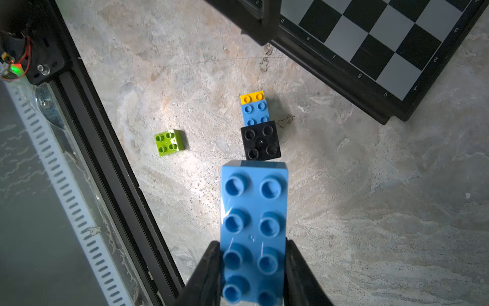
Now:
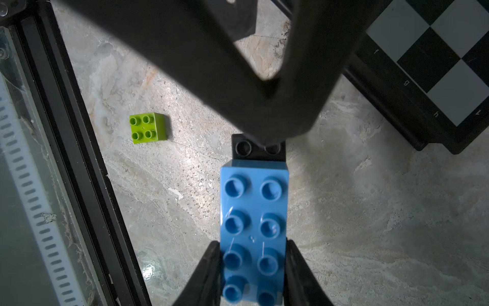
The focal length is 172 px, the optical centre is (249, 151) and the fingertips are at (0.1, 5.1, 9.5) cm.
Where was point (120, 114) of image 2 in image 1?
[145, 135]
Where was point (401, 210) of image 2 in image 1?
[379, 174]
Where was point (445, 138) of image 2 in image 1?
[395, 111]
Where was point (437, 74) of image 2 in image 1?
[380, 65]
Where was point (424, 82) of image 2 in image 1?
[372, 73]
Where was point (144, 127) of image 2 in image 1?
[167, 142]
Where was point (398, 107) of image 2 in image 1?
[360, 94]
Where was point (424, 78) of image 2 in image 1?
[372, 70]
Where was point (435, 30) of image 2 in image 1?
[372, 35]
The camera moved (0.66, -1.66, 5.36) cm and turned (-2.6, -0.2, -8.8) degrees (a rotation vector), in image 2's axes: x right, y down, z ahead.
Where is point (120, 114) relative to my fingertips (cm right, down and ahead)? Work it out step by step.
Same point in image 1: (145, 135)
Lens distortion: small
With the camera's turn undone = (145, 135) rotated by (2.6, 0.2, 8.8) degrees = (149, 111)
Parallax in x = 149 - 120 = 29 px
Pixels from centre = 149 - 249 = -100 px
Depth = (focal length * move right - pixels from centre * move ahead) / parallax = (172 * 0.66 - (-100) * 5.36) / 29 = (113.52 - (-536)) / 29 = 649.52 / 29 = 22.4 cm
Right of the camera: about -16.8 cm
Down from the camera: about -4.5 cm
Offset = (right, down, depth) - fingertips = (-16.8, -4.5, 22.4) - (0.1, 5.1, 9.5) = (-16.9, -9.6, 12.9) cm
Would closing now pinch that exact spot? no
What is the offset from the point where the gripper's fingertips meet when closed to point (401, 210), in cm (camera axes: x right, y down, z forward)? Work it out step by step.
Same point in image 1: (379, 174)
Lens distortion: small
With the camera's turn undone = (379, 174) rotated by (2.6, 0.2, 8.8) degrees = (375, 186)
Parallax in x = 375 - 401 = -26 px
Pixels from centre = 375 - 249 = 126 px
Depth = (focal length * move right - pixels from centre * move ahead) / parallax = (172 * 0.66 - 126 * 5.36) / (-26) = (113.52 - 675.36) / (-26) = -561.84 / (-26) = 21.6 cm
Right of the camera: about 19.1 cm
Down from the camera: about 7.0 cm
Offset = (right, down, depth) - fingertips = (19.1, 7.0, 21.6) - (0.1, 5.1, 9.5) = (19.0, 1.9, 12.1) cm
Would closing now pinch that exact spot? no
